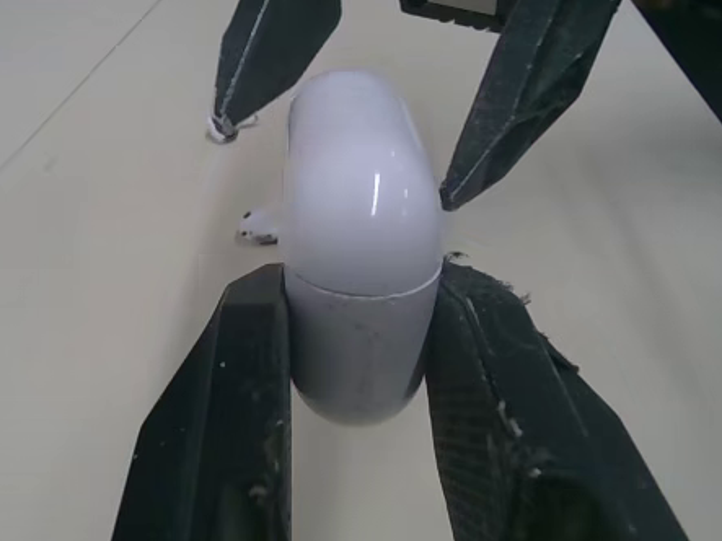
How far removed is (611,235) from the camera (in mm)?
309

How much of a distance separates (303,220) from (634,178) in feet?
1.015

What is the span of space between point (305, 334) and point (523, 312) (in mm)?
27

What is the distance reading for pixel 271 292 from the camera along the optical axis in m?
0.081

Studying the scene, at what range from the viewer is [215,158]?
1.080ft

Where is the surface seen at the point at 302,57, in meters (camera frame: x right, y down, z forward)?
(-0.013, -0.048, 0.141)

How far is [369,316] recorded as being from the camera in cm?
7.8

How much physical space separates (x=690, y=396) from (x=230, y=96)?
0.204 metres

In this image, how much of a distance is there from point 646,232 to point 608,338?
0.254 ft

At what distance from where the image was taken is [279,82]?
0.131m

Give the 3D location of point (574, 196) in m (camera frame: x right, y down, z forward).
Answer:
(0.105, -0.037, 0.327)

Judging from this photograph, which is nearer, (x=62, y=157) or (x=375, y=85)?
(x=375, y=85)

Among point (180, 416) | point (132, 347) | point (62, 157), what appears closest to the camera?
point (180, 416)

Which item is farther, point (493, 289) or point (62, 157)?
point (62, 157)

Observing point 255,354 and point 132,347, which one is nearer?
point 255,354

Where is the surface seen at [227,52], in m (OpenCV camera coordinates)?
(-0.025, -0.041, 0.117)

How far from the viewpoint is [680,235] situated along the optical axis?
0.312 metres

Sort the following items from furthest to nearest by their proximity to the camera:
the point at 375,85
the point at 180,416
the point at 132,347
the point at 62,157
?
the point at 62,157
the point at 132,347
the point at 375,85
the point at 180,416

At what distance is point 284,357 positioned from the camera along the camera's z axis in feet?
0.232

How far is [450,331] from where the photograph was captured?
0.078 metres

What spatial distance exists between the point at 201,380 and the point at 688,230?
302 millimetres

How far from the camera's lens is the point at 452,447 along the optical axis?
0.077 m

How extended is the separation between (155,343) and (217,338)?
17.7cm
